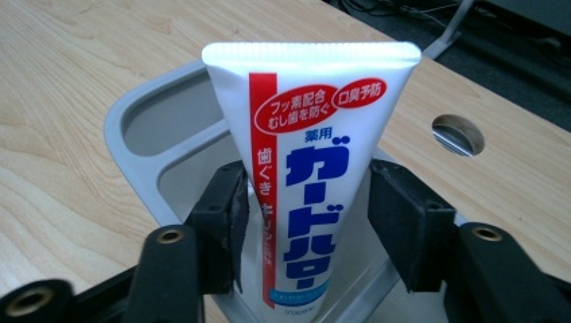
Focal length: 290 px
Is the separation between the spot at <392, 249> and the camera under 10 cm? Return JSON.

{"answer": true}

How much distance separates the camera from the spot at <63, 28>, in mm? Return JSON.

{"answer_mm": 304}

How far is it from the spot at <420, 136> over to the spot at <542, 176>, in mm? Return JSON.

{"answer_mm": 110}

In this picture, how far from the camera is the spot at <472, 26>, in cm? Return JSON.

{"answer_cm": 164.0}

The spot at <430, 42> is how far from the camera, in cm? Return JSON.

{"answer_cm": 151.7}

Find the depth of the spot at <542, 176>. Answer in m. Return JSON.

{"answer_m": 0.260}

